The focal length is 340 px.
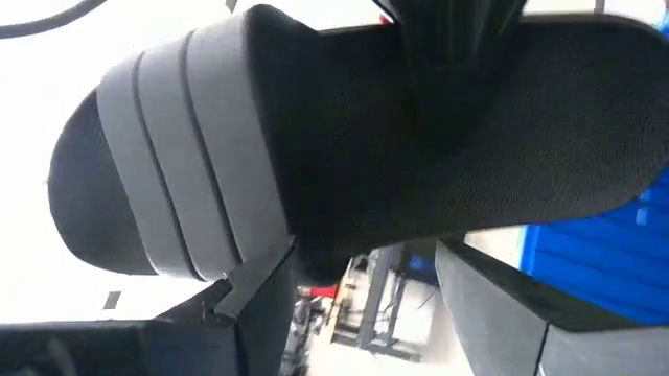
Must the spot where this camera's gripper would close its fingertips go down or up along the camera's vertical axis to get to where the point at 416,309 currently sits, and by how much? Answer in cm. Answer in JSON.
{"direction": "down", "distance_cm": 106.8}

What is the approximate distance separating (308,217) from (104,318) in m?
2.787

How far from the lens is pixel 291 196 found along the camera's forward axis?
0.136 meters

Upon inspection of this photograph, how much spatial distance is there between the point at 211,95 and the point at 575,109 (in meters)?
0.143

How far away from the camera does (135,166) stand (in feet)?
0.486

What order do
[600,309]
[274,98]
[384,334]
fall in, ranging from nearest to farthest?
[600,309] < [274,98] < [384,334]

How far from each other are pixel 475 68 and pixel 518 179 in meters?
0.054

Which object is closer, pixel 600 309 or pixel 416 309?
pixel 600 309

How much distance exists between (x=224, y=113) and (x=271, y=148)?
0.022m

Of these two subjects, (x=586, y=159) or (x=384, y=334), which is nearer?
(x=586, y=159)

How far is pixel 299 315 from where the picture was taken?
10.556 ft

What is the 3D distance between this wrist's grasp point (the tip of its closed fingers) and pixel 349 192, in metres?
0.040

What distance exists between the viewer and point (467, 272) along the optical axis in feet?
0.274

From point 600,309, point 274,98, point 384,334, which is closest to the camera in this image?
point 600,309

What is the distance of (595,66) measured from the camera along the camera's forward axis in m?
0.130

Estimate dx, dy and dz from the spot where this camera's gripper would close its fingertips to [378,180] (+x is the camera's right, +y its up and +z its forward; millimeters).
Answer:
(8, 24, 35)

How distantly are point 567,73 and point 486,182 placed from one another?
5.2 cm

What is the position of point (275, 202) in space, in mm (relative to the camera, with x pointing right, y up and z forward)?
(-25, -4, 135)

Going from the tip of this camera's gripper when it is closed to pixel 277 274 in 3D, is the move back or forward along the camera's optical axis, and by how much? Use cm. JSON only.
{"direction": "back", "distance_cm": 3.0}

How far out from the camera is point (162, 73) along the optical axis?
13.1 centimetres

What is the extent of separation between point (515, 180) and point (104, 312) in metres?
2.898

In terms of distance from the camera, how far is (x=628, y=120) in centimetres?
13.4

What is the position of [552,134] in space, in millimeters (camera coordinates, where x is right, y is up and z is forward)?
(89, 24, 139)

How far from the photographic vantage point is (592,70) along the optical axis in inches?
5.14

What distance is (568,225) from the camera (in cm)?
40.6

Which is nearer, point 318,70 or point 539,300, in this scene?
point 539,300

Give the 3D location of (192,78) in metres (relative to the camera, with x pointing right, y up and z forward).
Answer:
(-0.054, 0.042, 0.126)
